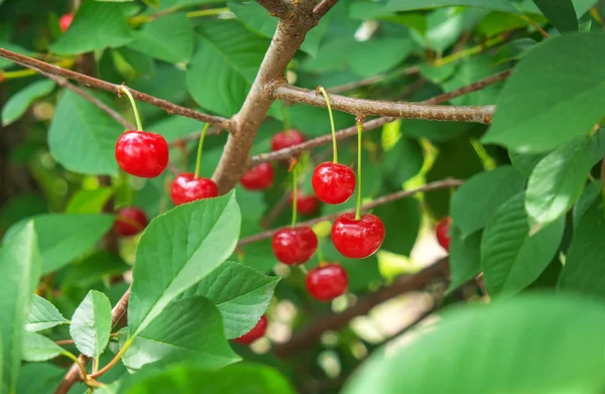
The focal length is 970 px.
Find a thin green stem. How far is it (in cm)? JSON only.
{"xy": [359, 168], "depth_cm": 36.7}
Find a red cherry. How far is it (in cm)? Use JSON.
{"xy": [142, 153], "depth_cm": 37.3}
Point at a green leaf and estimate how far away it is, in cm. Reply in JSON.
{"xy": [180, 254], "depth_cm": 30.0}
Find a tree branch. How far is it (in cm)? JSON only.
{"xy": [364, 207], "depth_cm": 43.3}
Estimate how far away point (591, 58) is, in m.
0.29
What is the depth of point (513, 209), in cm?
37.0
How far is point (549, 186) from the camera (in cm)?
30.7
